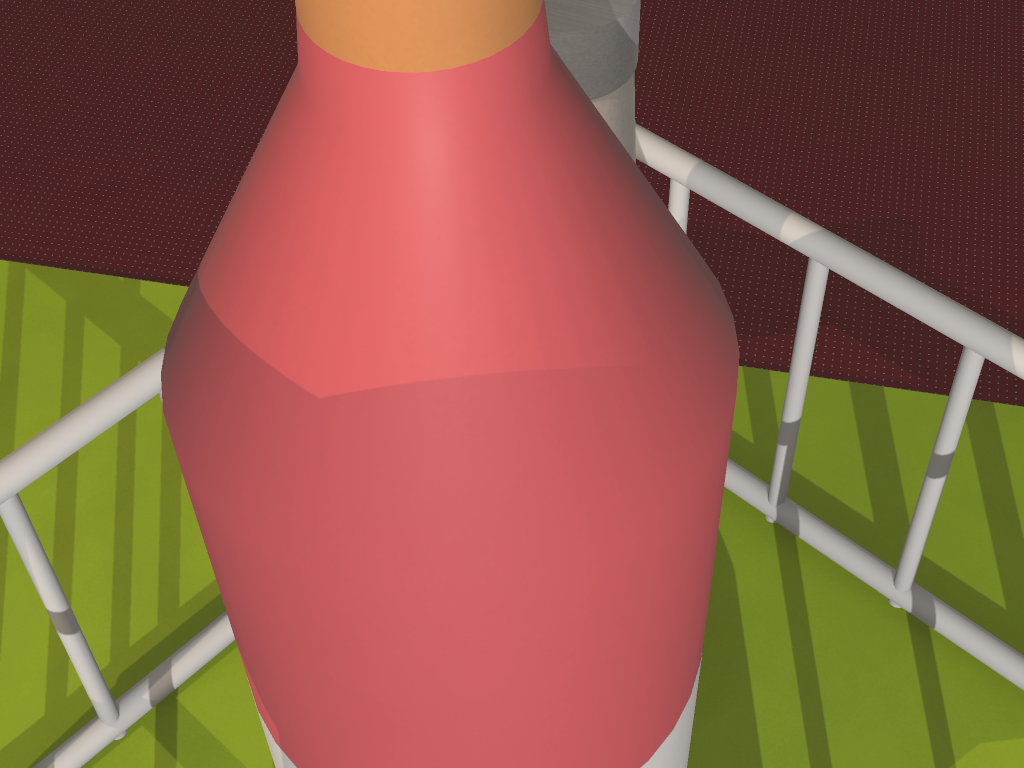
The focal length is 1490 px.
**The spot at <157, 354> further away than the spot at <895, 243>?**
no

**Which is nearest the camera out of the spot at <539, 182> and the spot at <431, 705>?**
the spot at <539, 182>

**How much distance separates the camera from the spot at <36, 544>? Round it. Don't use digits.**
thirty-seven centimetres

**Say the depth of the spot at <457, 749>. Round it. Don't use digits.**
twenty-three centimetres

